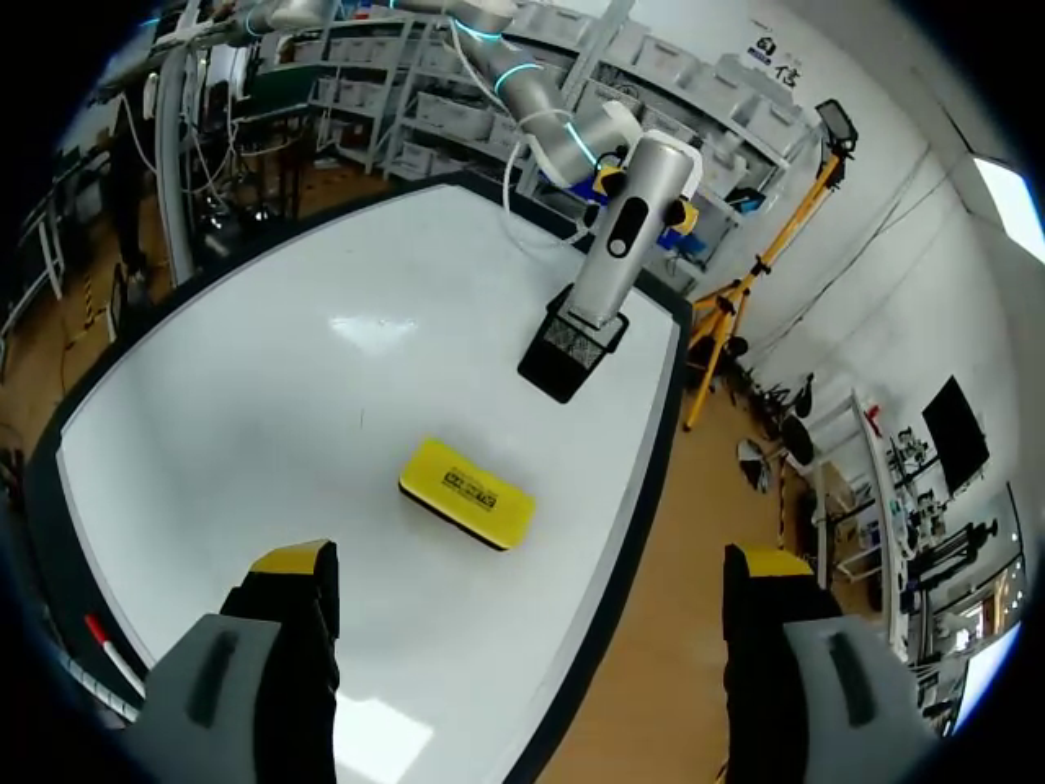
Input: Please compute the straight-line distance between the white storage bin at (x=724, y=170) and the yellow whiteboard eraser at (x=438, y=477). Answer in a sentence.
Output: Between the white storage bin at (x=724, y=170) and the yellow whiteboard eraser at (x=438, y=477), the distance is 74 inches.
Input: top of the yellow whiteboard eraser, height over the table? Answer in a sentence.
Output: The top of the yellow whiteboard eraser is 1 inch above the table.
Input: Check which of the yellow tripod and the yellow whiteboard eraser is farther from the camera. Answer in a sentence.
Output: Between the yellow tripod and the yellow whiteboard eraser, the one lying at greater depth is the yellow tripod.
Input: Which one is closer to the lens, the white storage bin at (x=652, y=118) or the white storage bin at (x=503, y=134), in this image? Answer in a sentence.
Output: Between the white storage bin at (x=652, y=118) and the white storage bin at (x=503, y=134), the one closer to the camera is the white storage bin at (x=652, y=118).
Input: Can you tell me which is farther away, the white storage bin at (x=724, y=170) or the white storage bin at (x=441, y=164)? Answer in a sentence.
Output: Looking at the white storage bin at (x=724, y=170) and the white storage bin at (x=441, y=164), the one further back is the white storage bin at (x=441, y=164).
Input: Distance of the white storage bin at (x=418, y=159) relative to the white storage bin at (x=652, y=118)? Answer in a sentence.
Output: The white storage bin at (x=418, y=159) lies at a distance from the white storage bin at (x=652, y=118) of about 65 inches.
